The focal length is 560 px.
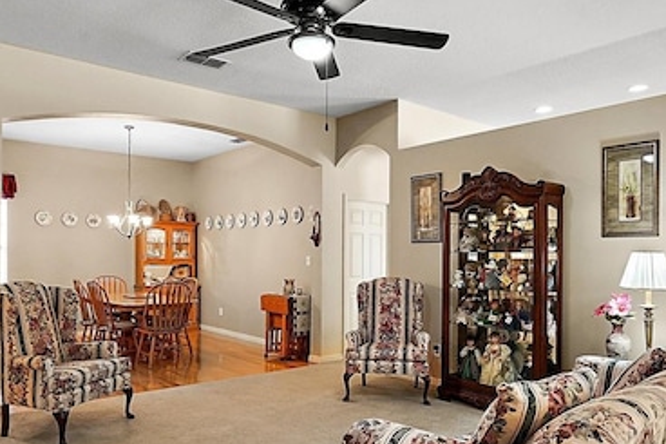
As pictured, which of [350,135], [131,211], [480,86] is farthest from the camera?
[131,211]

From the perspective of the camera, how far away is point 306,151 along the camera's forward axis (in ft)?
21.7

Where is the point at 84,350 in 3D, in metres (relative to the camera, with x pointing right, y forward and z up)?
(-1.98, 4.37, -1.03)

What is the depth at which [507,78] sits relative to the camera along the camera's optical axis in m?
5.29

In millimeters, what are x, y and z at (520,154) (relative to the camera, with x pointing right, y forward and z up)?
(1675, 5065, 585)

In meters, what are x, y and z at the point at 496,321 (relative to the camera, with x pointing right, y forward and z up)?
(1.42, 4.79, -0.87)

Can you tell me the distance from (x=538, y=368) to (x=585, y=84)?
276cm

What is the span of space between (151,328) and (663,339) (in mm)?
5173

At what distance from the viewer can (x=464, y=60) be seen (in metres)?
4.84

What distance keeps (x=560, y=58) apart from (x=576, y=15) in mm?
852

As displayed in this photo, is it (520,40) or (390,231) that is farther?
(390,231)

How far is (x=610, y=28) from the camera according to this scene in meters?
4.12

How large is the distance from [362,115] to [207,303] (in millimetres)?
4531

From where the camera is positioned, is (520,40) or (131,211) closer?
(520,40)

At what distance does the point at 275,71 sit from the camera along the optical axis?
5.15 m

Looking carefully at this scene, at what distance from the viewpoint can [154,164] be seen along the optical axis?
9451 mm

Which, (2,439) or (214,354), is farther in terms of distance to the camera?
(214,354)

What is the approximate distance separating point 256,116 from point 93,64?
67.1 inches

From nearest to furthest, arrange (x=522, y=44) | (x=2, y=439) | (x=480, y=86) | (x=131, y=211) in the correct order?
(x=2, y=439) < (x=522, y=44) < (x=480, y=86) < (x=131, y=211)

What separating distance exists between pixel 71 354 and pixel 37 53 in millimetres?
2500

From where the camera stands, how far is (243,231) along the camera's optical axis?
8.61m

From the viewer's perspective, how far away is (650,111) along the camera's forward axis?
428 cm

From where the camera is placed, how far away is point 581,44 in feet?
14.5
